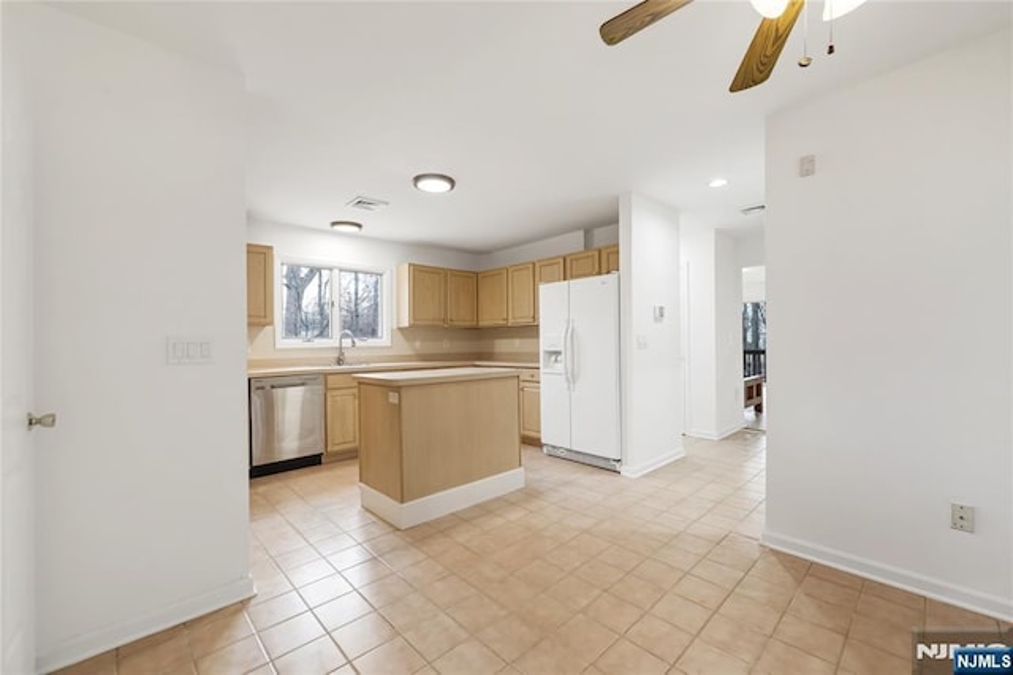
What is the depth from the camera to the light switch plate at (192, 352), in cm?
194.2
